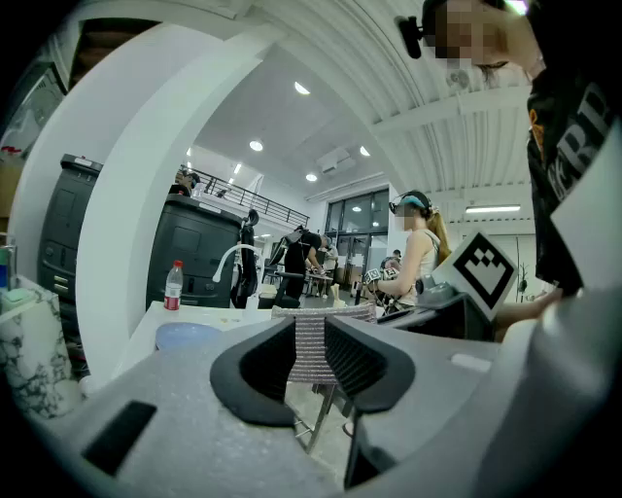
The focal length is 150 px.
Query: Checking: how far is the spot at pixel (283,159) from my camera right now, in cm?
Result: The camera is 526.4 cm from the spot at pixel (283,159).
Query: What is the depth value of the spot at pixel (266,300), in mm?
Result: That's 1166 mm.
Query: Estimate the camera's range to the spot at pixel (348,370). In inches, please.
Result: Close to 3.0 in.
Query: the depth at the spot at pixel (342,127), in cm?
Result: Somewhere near 350.0 cm.
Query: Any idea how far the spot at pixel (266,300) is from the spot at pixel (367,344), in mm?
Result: They're about 1237 mm apart.
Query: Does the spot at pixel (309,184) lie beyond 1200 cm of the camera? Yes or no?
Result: no
